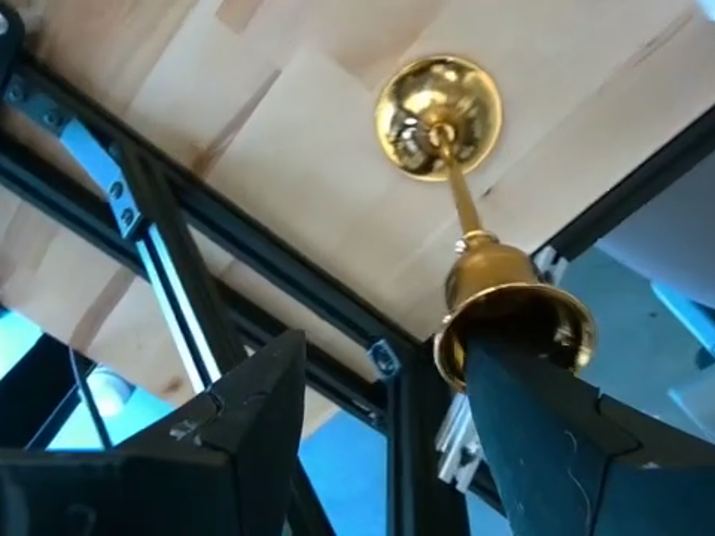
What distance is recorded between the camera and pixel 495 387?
0.086 meters

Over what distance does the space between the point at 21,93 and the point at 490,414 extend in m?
0.286

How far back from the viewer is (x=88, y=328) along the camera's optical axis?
36.5cm

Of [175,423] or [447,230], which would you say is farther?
[447,230]

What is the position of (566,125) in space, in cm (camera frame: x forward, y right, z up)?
(26.8, 11.4, 7.8)

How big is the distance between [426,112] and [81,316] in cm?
29.2

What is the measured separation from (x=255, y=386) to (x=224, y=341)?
0.156 metres

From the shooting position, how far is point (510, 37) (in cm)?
24.7

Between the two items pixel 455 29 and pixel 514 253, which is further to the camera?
pixel 455 29

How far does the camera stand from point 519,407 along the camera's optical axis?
0.077 m

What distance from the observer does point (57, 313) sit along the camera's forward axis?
14.12 inches

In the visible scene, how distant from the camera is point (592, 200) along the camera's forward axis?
0.288m

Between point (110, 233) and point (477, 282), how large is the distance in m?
0.263

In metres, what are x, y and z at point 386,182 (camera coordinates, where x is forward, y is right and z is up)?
(0.291, 0.017, 0.051)

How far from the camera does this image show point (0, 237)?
320mm

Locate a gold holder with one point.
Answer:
(464, 209)

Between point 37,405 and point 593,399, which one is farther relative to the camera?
point 37,405

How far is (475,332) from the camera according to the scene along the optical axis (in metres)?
0.100
